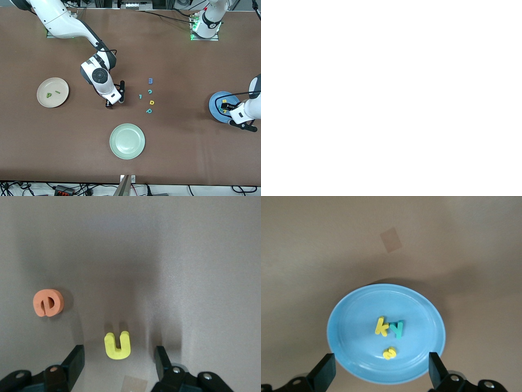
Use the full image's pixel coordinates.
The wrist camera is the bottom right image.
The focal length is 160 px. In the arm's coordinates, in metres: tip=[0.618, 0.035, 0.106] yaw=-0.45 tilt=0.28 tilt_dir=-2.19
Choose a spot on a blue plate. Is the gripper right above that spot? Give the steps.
Blue plate: at (350, 314)
Spot straight below the gripper: (389, 310)
Error right in the image: about -0.066 m
Error up in the image: about -0.006 m
Image right, in the arm's axes = (cos(yaw), sin(yaw)) = (cos(-0.45), sin(-0.45)) = (0.900, -0.435)
Image up, in the arm's axes = (-sin(yaw), cos(yaw)) = (0.435, 0.900)
Move = error right * image right + error up * image up = -0.066 * (0.900, -0.435) + (-0.006) * (0.435, 0.900) = (-0.062, 0.023) m
New position = tip + move = (0.618, 0.035) + (-0.062, 0.023) = (0.556, 0.058) m
Distance to move = sqrt((-0.062)^2 + 0.023^2) = 0.066 m
Lined up (within 0.02 m)? 0.066 >= 0.02, so no
